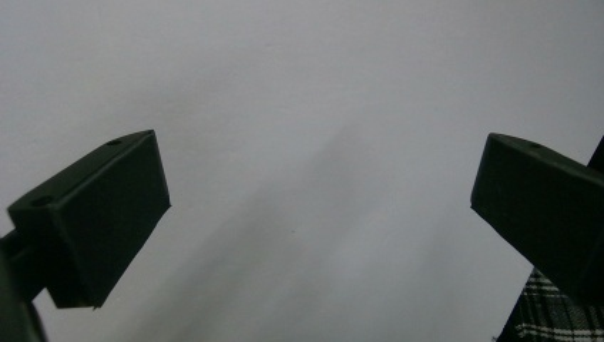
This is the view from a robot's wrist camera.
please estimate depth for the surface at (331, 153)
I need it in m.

0.163 meters

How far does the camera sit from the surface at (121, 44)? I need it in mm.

171 millimeters

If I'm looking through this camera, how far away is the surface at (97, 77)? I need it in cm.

16.2 centimeters

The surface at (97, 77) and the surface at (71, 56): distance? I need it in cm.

2.0 centimeters

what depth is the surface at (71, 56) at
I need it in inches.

6.5 inches

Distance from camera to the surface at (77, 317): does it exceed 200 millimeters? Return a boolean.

false

